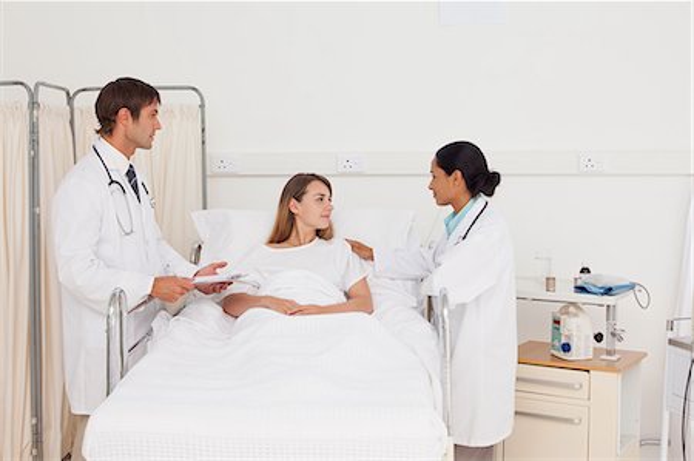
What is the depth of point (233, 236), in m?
3.729
